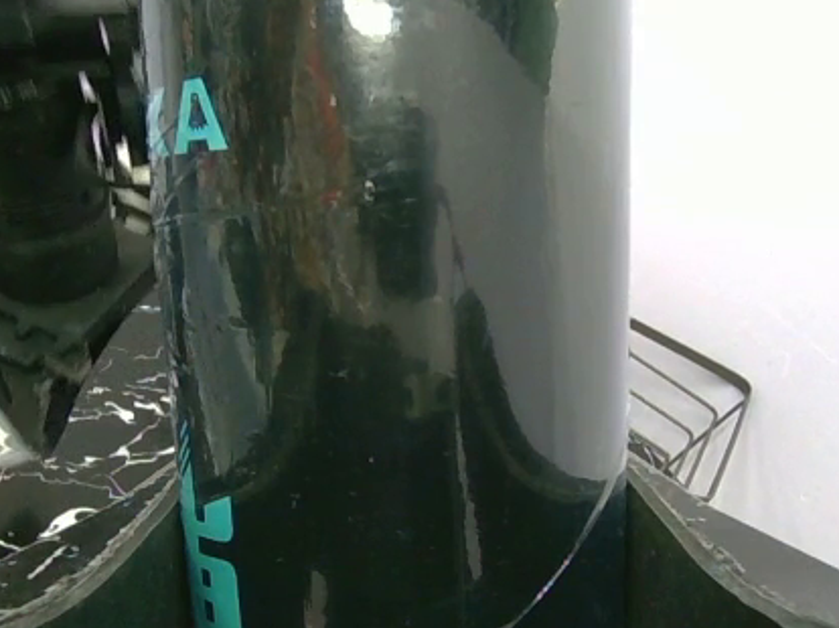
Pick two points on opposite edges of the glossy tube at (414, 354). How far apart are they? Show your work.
Real span ≈ 6.0 cm
Edges: (171, 354), (627, 354)
Apparent span = 627 − 171 = 456 px
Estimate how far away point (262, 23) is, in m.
0.084
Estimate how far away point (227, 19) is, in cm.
8.5
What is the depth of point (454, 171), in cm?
8.6
